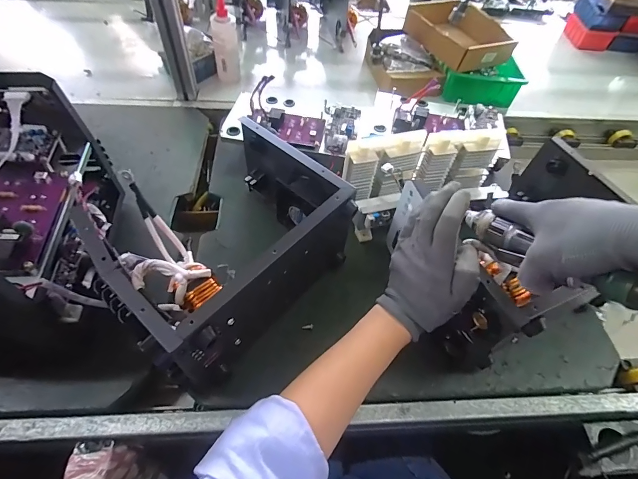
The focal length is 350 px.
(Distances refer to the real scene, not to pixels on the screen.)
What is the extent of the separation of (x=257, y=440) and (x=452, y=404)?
0.268 metres

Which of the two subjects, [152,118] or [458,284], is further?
[152,118]

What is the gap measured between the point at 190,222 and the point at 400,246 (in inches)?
15.94

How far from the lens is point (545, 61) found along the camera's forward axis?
115.0 cm

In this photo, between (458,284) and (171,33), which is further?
(171,33)

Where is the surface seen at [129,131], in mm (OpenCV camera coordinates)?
(-372, -211, 681)

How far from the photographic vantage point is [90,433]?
389 mm

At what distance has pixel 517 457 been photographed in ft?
3.327

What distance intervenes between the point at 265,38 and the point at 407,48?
1.499 ft

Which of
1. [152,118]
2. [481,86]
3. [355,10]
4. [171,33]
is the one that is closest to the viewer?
[171,33]

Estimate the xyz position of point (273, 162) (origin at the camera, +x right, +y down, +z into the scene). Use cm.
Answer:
(-6.8, -11.6, 52.2)

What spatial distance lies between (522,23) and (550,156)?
0.940 meters

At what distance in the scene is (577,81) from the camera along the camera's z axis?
42.65 inches

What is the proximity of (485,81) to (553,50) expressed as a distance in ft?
1.783

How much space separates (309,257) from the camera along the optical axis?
43.2 centimetres

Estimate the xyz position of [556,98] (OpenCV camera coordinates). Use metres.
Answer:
(0.784, -0.465, 1.144)

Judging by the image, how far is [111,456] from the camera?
392mm

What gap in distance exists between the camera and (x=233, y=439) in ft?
0.931

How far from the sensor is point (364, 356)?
353mm

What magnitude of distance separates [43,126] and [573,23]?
4.496ft

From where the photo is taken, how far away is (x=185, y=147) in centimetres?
67.5

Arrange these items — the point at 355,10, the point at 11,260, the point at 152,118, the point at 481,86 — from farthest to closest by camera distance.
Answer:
the point at 355,10 > the point at 481,86 > the point at 152,118 > the point at 11,260
